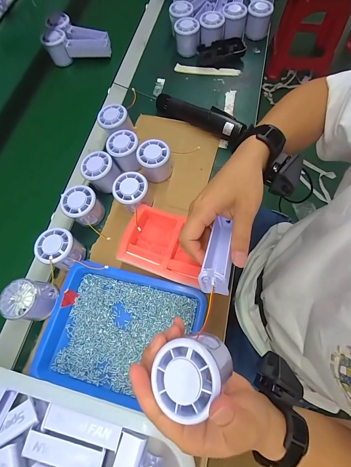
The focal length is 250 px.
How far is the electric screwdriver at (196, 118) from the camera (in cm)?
49.0
